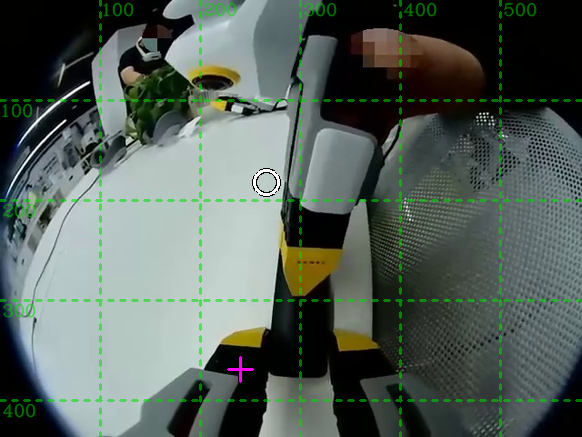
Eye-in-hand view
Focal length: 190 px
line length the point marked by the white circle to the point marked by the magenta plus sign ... 21cm.
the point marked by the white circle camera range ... 23cm.
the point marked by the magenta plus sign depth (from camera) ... 6cm.
